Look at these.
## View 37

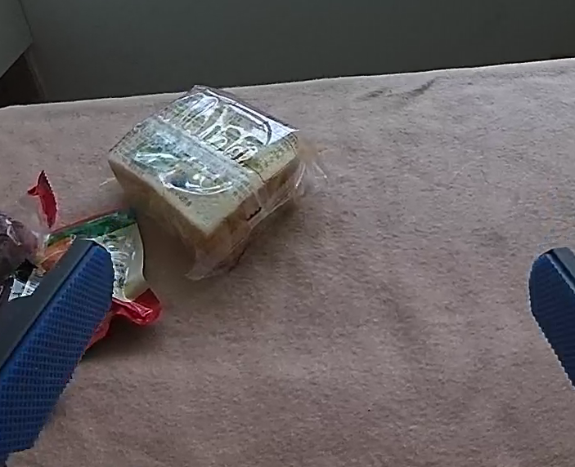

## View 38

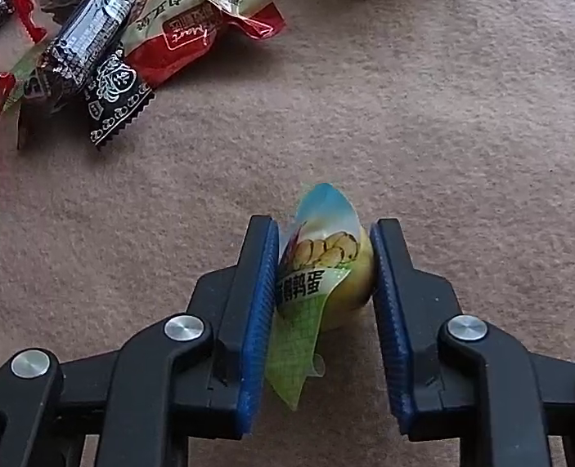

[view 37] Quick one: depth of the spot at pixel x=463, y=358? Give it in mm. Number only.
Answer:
207
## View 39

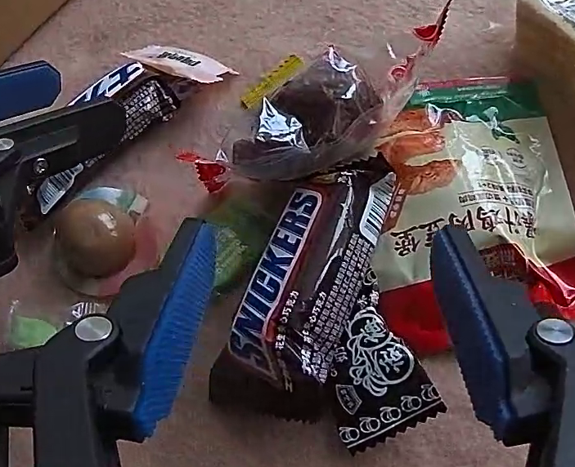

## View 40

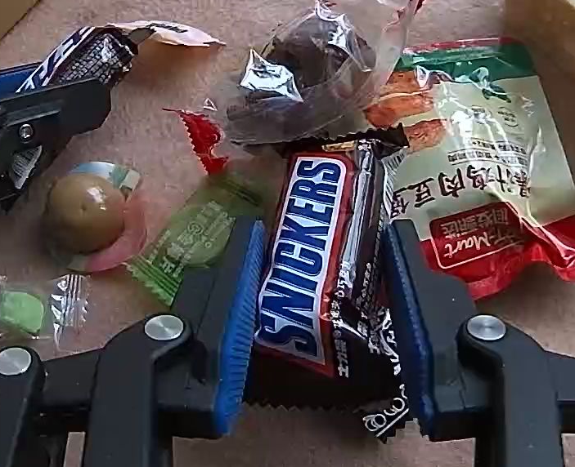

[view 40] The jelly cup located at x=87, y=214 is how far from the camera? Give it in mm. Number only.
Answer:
153
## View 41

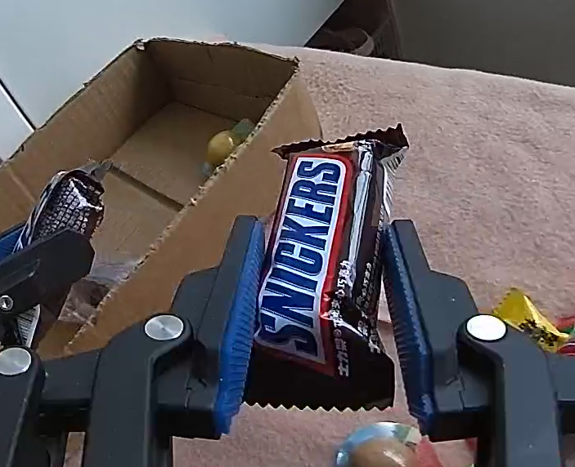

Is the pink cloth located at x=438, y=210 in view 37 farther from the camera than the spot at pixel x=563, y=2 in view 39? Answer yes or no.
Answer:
yes
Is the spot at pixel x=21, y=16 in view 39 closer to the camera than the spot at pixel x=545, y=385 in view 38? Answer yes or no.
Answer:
no
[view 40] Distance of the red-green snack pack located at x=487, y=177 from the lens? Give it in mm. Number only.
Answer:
132
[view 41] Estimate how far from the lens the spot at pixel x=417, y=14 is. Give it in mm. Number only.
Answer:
800
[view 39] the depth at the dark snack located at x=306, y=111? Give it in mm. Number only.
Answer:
135
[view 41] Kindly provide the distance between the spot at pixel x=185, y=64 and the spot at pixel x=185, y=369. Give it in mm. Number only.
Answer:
314
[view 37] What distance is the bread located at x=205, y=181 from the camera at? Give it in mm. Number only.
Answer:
255
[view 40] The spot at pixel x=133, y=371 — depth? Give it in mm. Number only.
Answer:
75
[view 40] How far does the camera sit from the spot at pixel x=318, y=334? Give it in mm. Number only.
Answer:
104
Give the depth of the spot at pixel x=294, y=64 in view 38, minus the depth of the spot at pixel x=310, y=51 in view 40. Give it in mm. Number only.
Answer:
48
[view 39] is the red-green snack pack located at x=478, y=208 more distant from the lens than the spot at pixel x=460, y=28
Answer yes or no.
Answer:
no
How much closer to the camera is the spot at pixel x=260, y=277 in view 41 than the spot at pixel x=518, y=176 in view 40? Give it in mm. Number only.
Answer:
29
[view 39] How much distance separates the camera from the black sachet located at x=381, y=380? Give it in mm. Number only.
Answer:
129
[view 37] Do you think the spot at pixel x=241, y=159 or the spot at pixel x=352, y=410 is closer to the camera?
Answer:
spot at pixel x=352, y=410
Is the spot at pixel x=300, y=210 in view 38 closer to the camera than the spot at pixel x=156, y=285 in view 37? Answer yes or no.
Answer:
yes
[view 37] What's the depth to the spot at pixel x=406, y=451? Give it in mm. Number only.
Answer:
184
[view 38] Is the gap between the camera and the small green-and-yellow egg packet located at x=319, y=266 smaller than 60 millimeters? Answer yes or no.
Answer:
no
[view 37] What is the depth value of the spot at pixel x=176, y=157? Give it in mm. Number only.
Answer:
274
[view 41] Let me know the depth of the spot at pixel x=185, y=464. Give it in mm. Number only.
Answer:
223
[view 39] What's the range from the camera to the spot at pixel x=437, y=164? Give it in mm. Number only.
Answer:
153
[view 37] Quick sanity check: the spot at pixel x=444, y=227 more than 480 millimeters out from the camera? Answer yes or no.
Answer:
no
